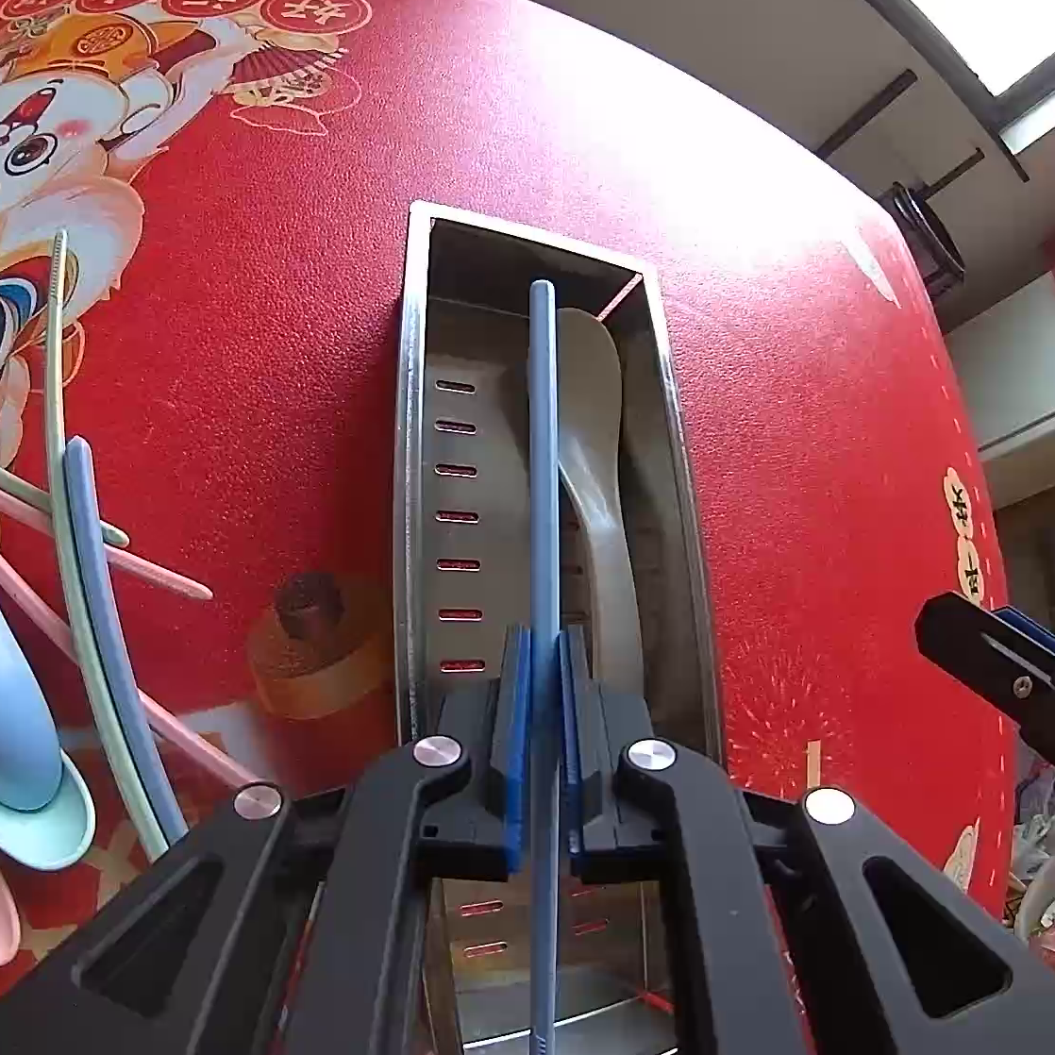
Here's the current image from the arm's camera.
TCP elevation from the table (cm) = 5.2
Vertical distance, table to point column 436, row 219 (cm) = 4.0
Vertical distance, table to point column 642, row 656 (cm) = 1.7
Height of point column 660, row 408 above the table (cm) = 3.6
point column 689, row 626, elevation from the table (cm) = 3.6
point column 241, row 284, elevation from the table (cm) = 0.0
